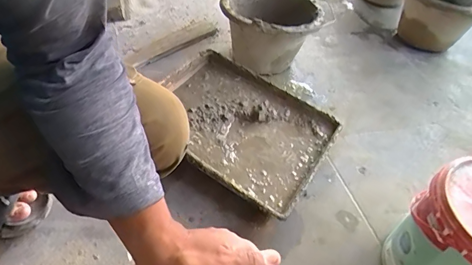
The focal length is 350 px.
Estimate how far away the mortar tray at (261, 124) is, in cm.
71.1
